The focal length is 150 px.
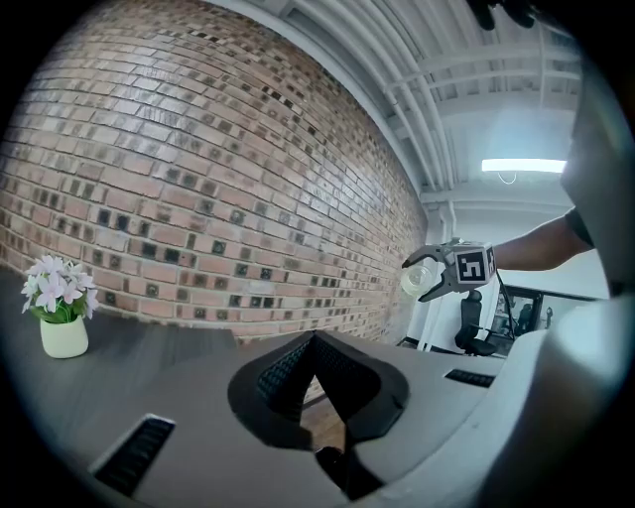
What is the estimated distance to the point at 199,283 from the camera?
420 millimetres

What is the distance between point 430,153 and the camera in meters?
1.240

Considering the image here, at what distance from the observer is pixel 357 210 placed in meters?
0.926

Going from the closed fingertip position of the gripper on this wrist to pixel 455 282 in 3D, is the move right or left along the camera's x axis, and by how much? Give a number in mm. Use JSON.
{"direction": "right", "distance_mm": 285}

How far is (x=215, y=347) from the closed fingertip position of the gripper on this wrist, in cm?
47.0

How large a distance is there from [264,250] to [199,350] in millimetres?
402

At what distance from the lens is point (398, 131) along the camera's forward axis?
125.6cm

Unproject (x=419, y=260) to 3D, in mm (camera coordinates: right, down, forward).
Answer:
(243, 16, 318)

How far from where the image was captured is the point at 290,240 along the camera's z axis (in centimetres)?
63.6

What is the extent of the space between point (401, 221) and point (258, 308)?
1.565 meters

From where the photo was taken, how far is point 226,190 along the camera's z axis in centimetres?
44.6

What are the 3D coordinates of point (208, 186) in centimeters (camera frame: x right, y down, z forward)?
(-35.6, -22.3, 40.6)

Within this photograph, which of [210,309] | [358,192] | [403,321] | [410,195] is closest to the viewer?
[210,309]

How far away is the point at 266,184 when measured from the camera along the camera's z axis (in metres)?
0.536

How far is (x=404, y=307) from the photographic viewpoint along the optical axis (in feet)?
6.267

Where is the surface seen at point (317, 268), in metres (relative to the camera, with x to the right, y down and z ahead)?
(-0.001, 0.074, 0.750)

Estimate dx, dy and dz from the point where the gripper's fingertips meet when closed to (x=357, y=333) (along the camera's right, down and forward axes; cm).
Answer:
(31.9, 59.8, 100.0)

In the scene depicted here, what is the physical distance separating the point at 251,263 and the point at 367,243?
2.619 feet

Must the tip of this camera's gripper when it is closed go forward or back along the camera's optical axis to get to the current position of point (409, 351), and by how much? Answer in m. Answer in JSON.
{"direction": "back", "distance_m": 0.048}

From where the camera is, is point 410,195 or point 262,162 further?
point 410,195

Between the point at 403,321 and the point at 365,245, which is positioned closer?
the point at 365,245

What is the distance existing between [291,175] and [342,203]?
13.78 inches

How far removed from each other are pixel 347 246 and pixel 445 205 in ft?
7.044

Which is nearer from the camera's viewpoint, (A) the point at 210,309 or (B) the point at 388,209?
(A) the point at 210,309

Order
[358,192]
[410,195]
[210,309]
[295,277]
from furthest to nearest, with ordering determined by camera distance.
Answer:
1. [410,195]
2. [358,192]
3. [295,277]
4. [210,309]

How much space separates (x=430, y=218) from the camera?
8.059 ft

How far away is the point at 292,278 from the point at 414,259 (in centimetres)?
49.2
